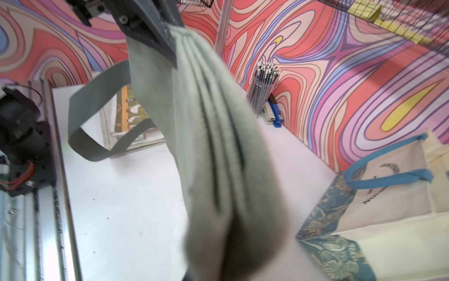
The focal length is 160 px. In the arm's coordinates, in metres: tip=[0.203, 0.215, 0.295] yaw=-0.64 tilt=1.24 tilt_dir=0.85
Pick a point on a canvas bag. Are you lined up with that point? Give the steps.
Canvas bag: pixel (217, 245)
Going straight down, the gripper lands at: (181, 278)
Gap right in the picture ≈ -0.005 m (measured parallel to the ground, though from here the point appears right of the landing spot)
Gap up in the picture ≈ -0.011 m (measured parallel to the ground, though from here the point appears above the landing spot)
Picture right, in the arm's axes = (cos(yaw), sin(yaw)) = (cos(-0.64), sin(-0.64)) = (0.802, -0.597)
Picture up, in the arm's axes = (-sin(yaw), cos(yaw)) = (0.597, 0.802)
Move = gap right · picture right + gap up · picture up = -0.005 · (0.802, -0.597) + (-0.011) · (0.597, 0.802) = (-0.011, -0.006) m
Goal = tip + move = (0.203, 0.215) + (-0.011, -0.006) = (0.192, 0.209) m
Length of the move = √((-0.011)² + (-0.006)²) = 0.013 m
Lined up (within 0.02 m)? 0.013 < 0.02, so yes
